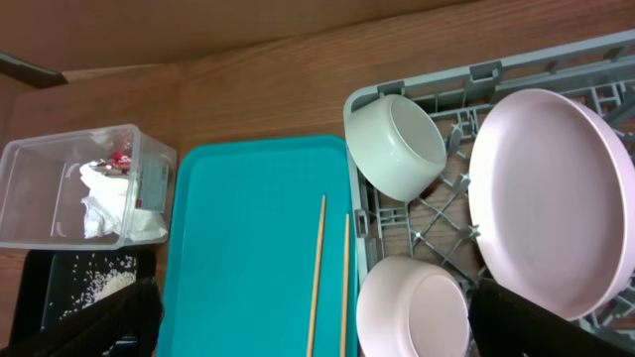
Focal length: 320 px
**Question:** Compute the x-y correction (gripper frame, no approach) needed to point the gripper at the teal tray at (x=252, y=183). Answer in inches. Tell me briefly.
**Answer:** Go 3.9 inches left and 5.8 inches down.

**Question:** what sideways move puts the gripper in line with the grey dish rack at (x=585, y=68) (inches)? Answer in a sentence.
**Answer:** Measured left/right from the fingertips, the grey dish rack at (x=585, y=68) sits 11.0 inches right.

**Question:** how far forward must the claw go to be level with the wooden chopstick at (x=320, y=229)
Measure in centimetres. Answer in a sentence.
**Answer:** Moving straight along its axis, the tool tip reaches the level of the wooden chopstick at (x=320, y=229) after 30.2 centimetres.

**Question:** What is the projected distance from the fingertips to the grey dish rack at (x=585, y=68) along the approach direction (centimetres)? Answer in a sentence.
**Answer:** In the pointing direction, the distance still to close between the jaws and the grey dish rack at (x=585, y=68) is 27.7 centimetres.

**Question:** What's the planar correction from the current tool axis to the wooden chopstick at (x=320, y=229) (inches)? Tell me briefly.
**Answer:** Move the gripper 0.3 inches right and 7.1 inches down.

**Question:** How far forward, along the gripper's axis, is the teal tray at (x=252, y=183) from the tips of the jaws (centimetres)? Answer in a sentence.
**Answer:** The axial distance from the jaws to the teal tray at (x=252, y=183) is 37.8 centimetres.

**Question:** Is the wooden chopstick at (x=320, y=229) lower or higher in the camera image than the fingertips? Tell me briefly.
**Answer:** In the camera image, the wooden chopstick at (x=320, y=229) appears higher than the fingertips.

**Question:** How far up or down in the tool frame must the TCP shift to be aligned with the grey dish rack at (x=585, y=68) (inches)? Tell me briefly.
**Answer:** Move 1.4 inches up.

